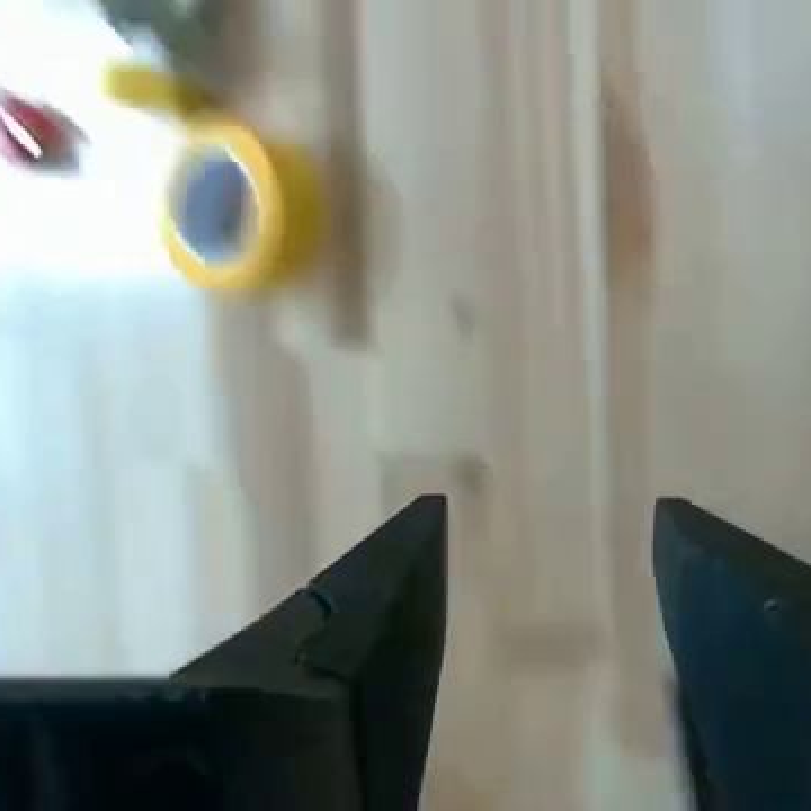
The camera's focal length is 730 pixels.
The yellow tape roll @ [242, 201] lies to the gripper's left.
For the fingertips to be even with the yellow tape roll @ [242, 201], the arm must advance 180 mm.
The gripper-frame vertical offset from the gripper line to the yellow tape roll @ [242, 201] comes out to 37 mm up.
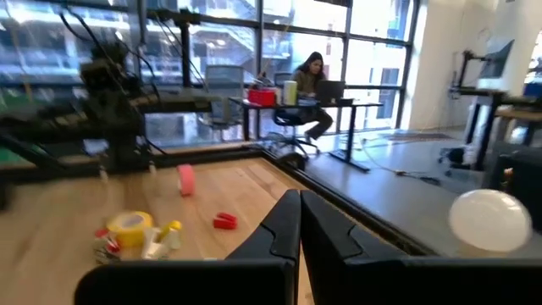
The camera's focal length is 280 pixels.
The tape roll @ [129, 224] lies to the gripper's left.
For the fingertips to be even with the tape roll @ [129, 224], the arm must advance 258 mm.
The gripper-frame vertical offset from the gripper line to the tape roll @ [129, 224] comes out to 198 mm down.
